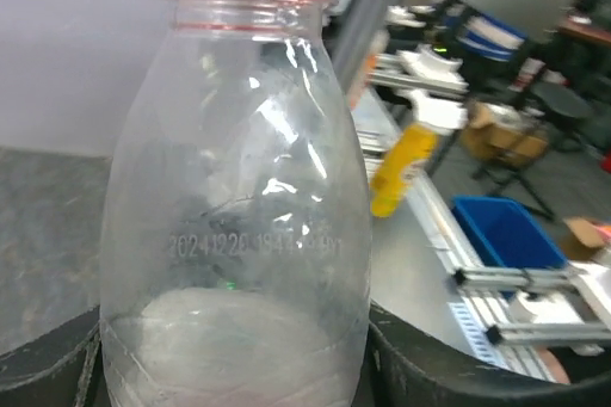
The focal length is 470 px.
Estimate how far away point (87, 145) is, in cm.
78.9
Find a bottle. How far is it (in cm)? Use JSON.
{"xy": [238, 235], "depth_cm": 7.5}
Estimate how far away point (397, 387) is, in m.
0.07
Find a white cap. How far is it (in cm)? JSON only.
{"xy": [444, 116], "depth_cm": 72.9}
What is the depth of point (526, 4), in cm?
85.7
